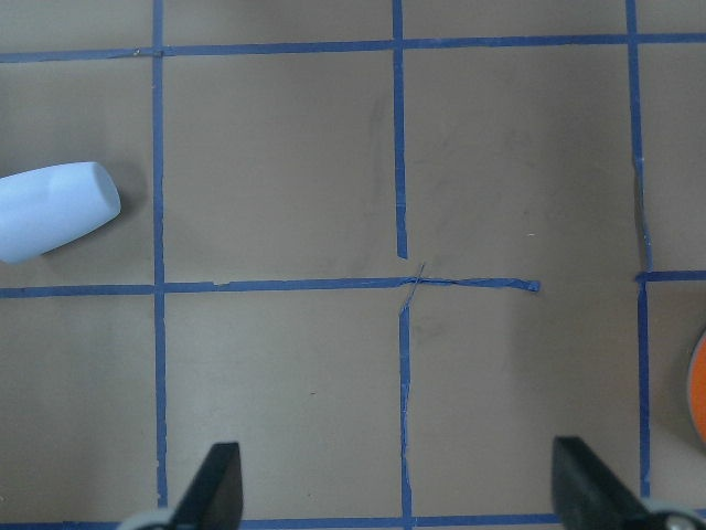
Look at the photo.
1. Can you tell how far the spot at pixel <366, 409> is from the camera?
The estimated depth of the spot at pixel <366, 409> from the camera is 510 mm.
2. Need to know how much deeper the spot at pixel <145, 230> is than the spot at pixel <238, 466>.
The spot at pixel <145, 230> is more remote from the camera than the spot at pixel <238, 466> by 369 mm.
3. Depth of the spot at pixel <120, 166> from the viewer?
In this image, the depth of the spot at pixel <120, 166> is roughly 514 mm.
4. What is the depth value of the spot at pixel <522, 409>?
The distance from the camera to the spot at pixel <522, 409> comes out to 508 mm.
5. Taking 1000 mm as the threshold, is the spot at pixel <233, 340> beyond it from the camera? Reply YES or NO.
NO
